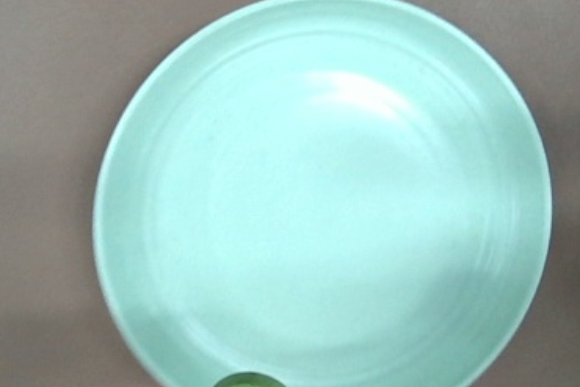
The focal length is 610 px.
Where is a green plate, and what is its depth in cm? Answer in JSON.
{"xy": [323, 217], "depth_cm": 28.5}
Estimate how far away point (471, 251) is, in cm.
29.3
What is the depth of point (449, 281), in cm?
29.7
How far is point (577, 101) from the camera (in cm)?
29.1
